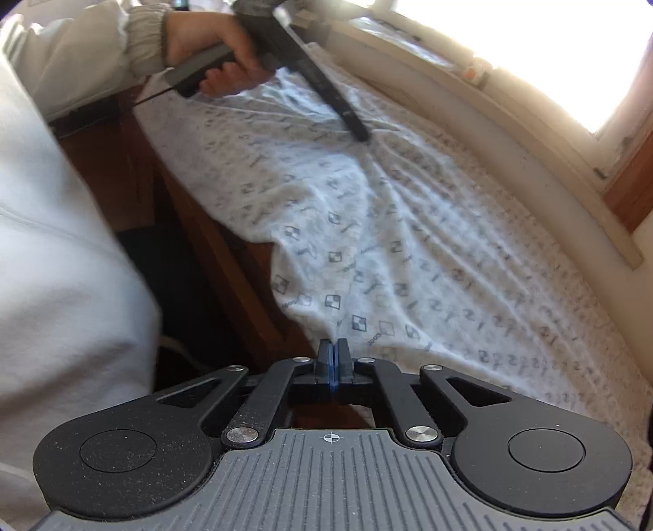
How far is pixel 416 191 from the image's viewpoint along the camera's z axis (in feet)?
1.026

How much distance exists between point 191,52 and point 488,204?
0.430 metres

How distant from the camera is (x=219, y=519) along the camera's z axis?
0.035m

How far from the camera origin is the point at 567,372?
247 mm

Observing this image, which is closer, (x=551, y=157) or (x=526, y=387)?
(x=526, y=387)

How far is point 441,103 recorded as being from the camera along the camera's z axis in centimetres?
48.4

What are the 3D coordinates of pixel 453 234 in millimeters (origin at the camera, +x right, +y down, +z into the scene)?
(129, -46, 302)

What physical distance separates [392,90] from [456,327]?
0.542 meters

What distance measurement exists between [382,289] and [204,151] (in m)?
0.226

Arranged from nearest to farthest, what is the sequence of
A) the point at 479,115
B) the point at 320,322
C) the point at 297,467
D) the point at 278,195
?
1. the point at 297,467
2. the point at 320,322
3. the point at 278,195
4. the point at 479,115

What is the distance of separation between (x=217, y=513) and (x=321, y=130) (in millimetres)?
352

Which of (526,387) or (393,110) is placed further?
(393,110)

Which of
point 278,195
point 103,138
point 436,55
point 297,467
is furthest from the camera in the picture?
point 103,138

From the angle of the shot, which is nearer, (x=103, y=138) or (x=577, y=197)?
(x=577, y=197)

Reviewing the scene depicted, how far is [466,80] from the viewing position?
450 mm

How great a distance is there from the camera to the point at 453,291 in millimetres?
240

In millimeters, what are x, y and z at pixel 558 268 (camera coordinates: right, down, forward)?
(341, -15, 367)

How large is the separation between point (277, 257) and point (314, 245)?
1.15 inches

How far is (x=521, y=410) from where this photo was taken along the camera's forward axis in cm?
6.1

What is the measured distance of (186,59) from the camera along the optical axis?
0.234 m

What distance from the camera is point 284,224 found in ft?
0.728

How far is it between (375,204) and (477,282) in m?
0.122

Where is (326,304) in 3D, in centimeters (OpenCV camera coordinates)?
(-0.3, 1.7, 19.6)
